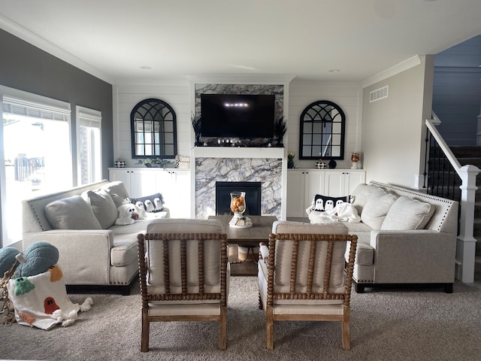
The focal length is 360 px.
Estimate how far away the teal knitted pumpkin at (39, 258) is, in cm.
289.8
